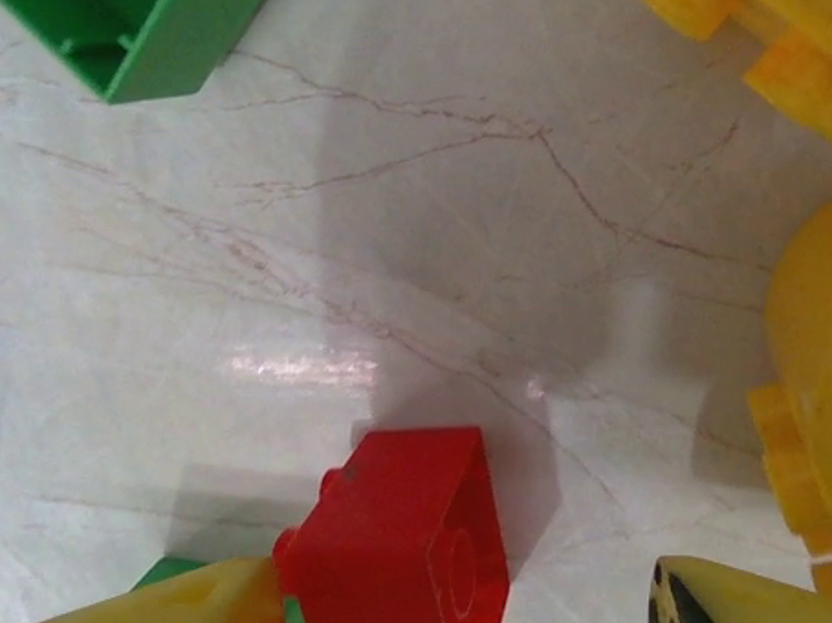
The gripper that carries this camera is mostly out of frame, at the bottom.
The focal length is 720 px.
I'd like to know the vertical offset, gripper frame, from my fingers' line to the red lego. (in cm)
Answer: Up by 0.8 cm.
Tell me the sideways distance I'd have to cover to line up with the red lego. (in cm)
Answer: Left by 0.9 cm.
